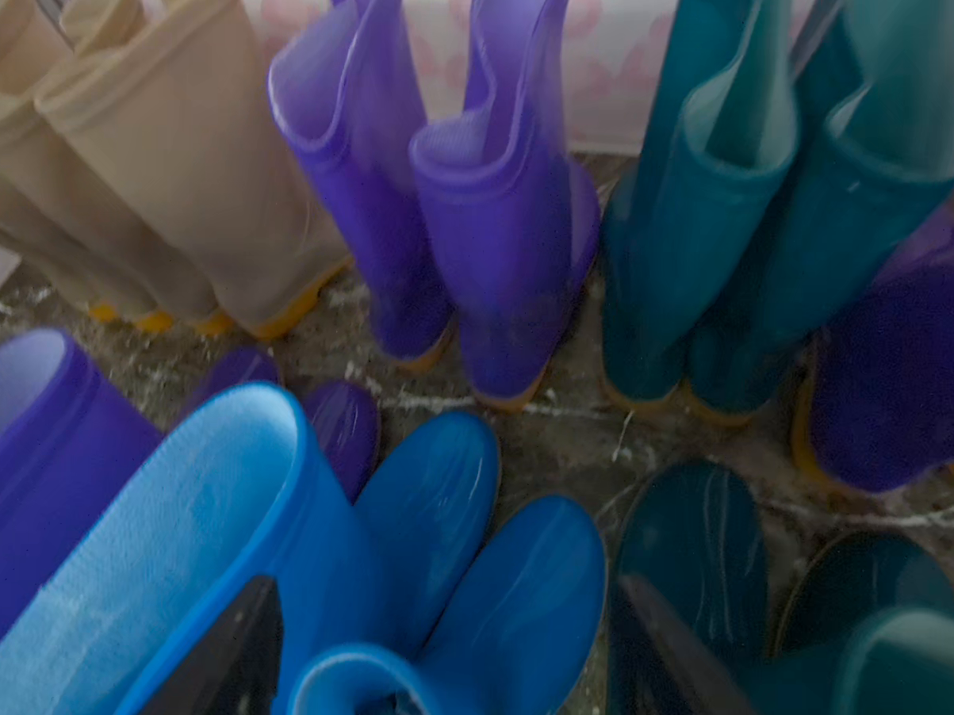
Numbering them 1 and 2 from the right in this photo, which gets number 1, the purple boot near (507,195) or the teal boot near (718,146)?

the teal boot

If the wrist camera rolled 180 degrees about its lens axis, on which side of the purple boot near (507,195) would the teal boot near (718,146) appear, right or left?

left

